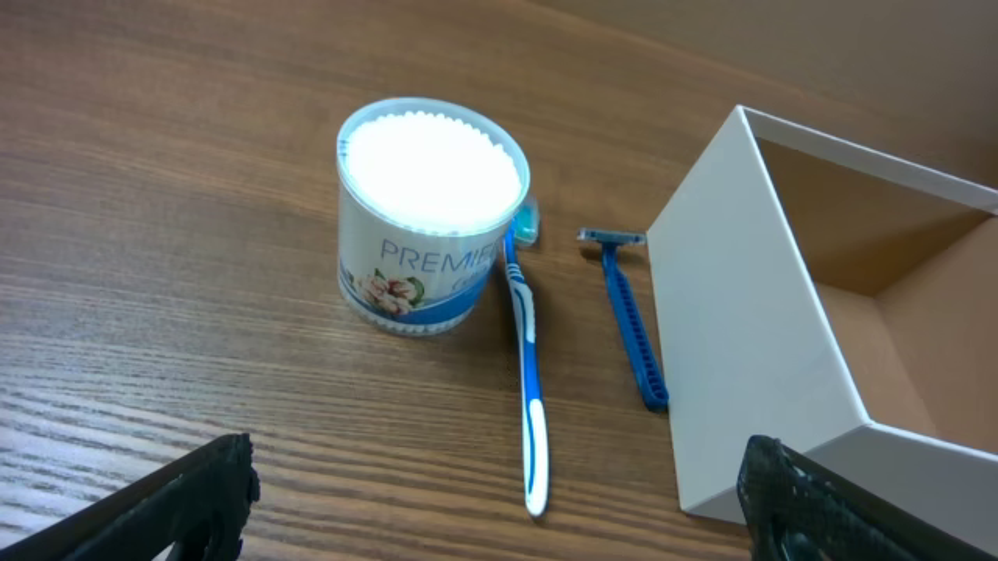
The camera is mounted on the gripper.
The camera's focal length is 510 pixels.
Estimate the straight-line distance from the gripper tips to the container at x=424, y=265. I need it in inches.

Around 4.8 inches to the container at x=424, y=265.

